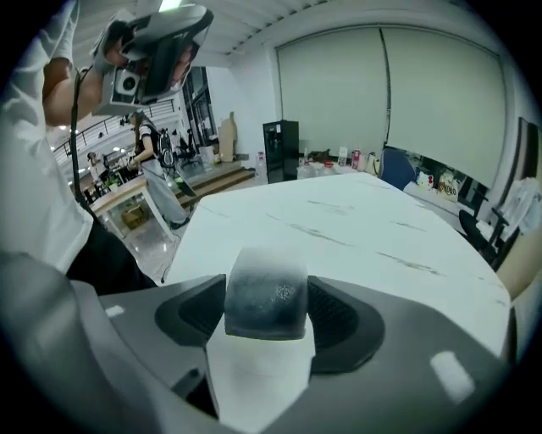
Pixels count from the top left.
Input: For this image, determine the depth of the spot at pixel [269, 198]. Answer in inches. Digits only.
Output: 15.1
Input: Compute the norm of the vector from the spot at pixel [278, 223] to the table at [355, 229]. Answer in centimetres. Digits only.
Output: 17.1
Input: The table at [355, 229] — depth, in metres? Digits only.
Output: 0.245
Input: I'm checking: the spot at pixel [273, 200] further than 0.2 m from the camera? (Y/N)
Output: Y
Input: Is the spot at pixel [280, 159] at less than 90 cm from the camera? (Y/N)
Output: N
